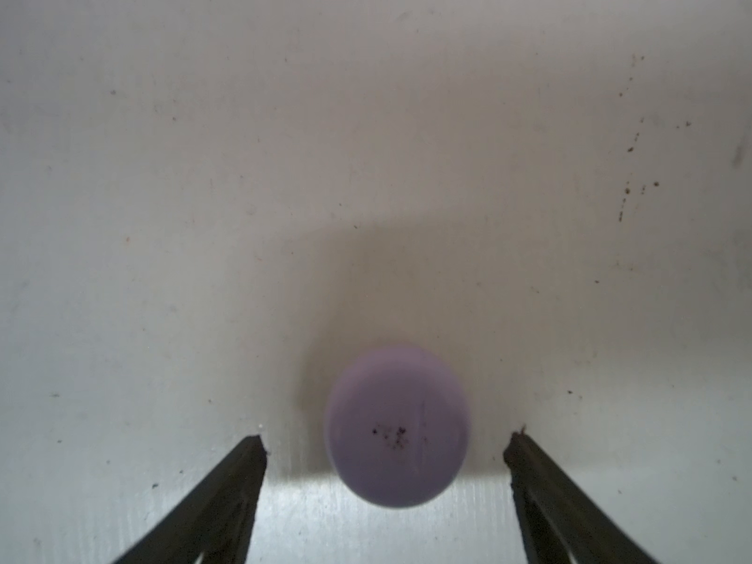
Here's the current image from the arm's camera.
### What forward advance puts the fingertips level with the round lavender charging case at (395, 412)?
1.0 centimeters from the fingertips.

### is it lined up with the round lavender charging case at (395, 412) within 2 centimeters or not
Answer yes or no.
Yes

